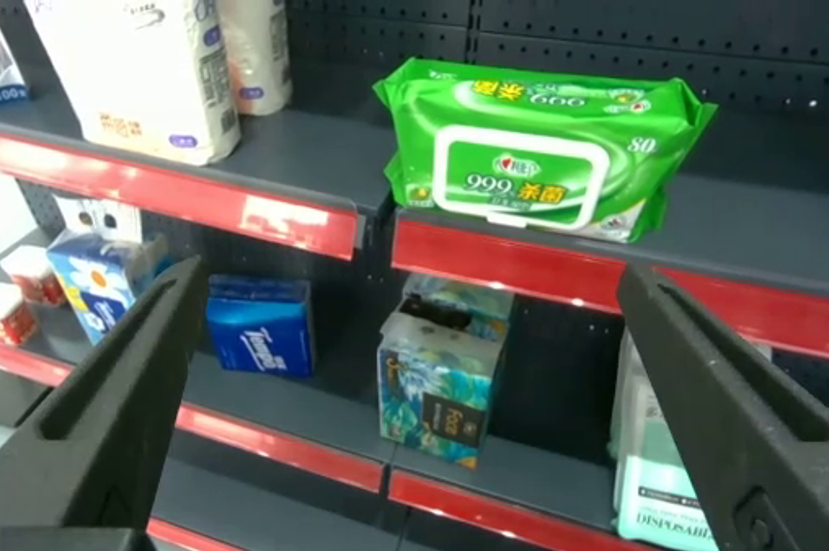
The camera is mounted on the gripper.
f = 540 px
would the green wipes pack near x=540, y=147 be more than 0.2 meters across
no

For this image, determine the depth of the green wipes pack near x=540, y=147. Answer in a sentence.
Along the camera's viewing axis, the green wipes pack near x=540, y=147 is 351 millimeters out.

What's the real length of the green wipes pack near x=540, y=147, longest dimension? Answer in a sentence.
Judging from the image, the green wipes pack near x=540, y=147 is about 188 millimeters long.

